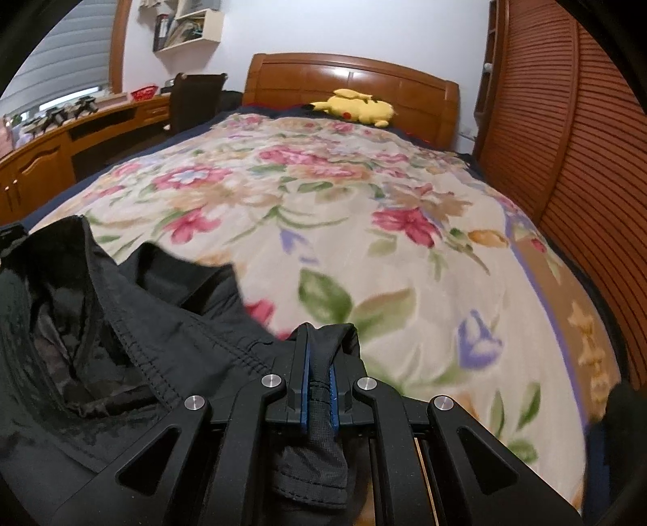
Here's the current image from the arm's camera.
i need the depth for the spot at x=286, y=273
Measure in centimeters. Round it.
31 cm.
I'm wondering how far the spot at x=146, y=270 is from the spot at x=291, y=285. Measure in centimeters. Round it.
18 cm.
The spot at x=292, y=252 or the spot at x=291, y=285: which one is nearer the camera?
The spot at x=291, y=285.
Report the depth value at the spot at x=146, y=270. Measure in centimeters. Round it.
25 cm.
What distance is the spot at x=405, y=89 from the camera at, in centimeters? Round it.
121 cm.
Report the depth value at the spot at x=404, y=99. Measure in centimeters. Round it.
124 cm.
